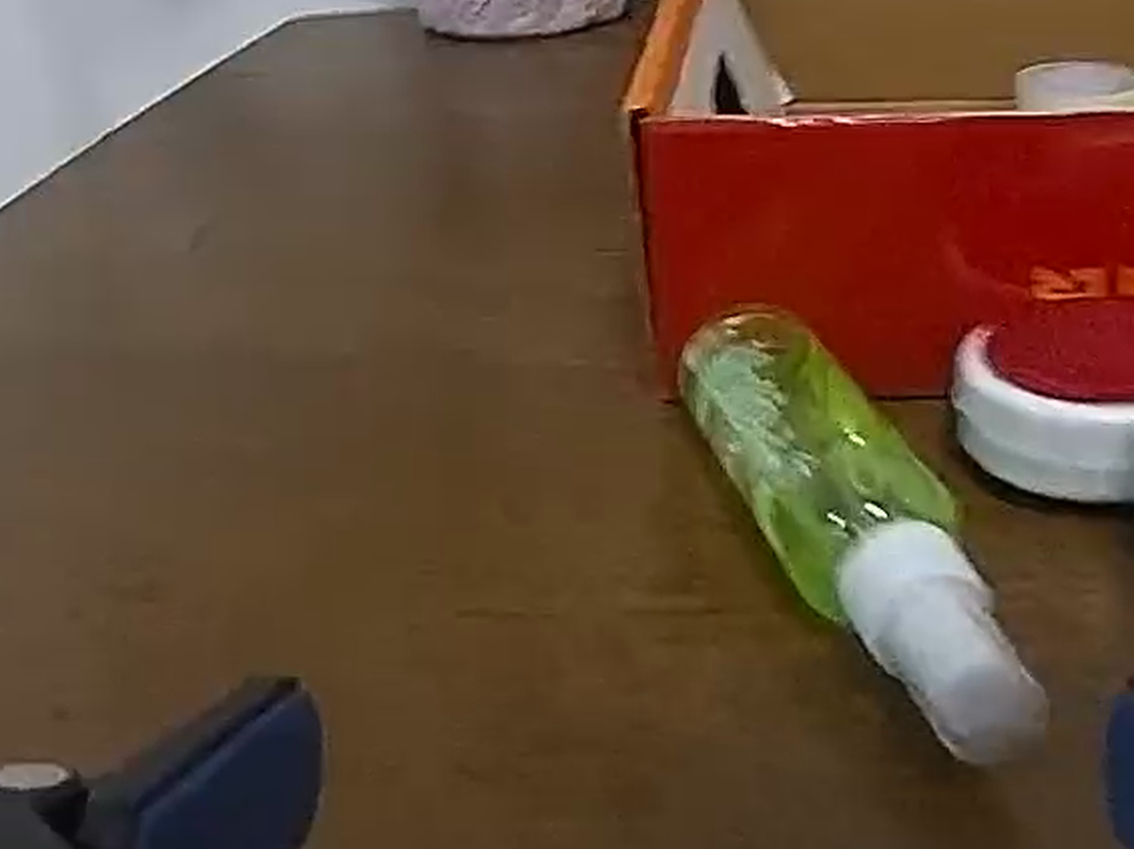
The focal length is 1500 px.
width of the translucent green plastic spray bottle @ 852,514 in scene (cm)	3.2
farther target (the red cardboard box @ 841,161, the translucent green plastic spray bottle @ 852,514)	red cardboard box
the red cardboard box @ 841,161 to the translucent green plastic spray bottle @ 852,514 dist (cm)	9.3
